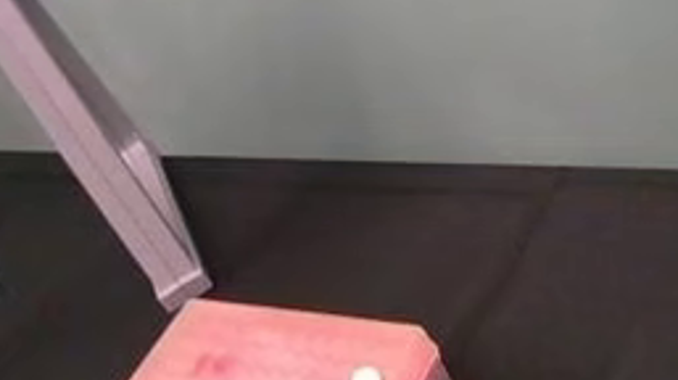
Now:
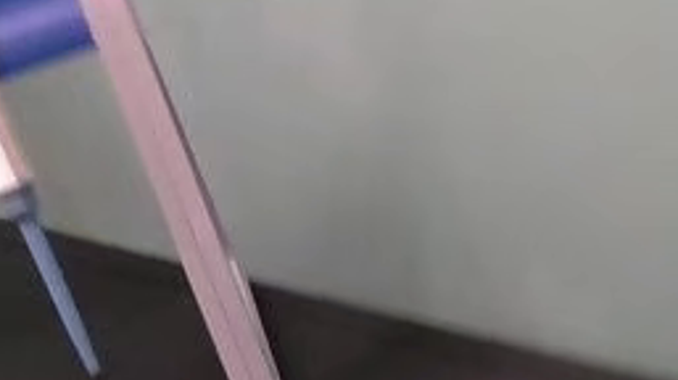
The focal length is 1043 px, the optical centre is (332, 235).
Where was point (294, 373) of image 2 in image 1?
[208, 241]
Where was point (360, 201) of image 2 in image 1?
[290, 59]
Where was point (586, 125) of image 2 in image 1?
out of view
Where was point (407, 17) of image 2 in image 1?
out of view
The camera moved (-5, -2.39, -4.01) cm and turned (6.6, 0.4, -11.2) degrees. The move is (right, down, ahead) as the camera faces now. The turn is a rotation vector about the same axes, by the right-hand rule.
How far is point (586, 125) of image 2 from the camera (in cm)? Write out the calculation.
Same point in image 1: out of view, so can't triangulate
Depth by eye ≈ 78.6 cm
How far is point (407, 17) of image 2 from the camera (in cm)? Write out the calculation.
Same point in image 1: out of view, so can't triangulate
Depth by eye ≈ 83.6 cm
